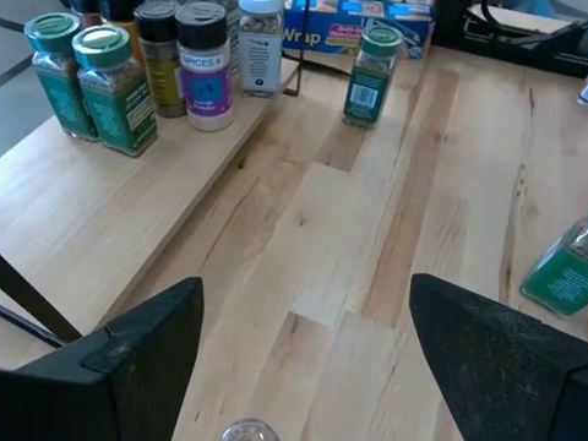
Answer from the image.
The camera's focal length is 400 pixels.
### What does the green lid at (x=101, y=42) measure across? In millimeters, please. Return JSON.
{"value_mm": 42}

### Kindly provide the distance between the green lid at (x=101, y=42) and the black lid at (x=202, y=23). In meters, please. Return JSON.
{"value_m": 0.082}

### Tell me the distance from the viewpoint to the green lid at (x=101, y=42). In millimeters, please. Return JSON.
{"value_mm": 312}

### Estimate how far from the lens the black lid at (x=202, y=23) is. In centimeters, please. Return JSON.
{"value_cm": 32.5}

